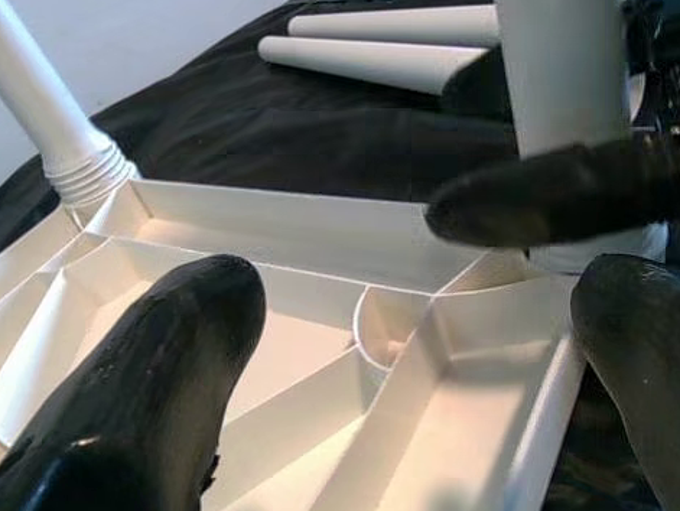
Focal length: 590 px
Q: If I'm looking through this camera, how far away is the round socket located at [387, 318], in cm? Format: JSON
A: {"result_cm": 22.8}
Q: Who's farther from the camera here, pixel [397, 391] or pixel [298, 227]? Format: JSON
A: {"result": "pixel [298, 227]"}
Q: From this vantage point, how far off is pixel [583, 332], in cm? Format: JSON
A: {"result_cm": 10.1}
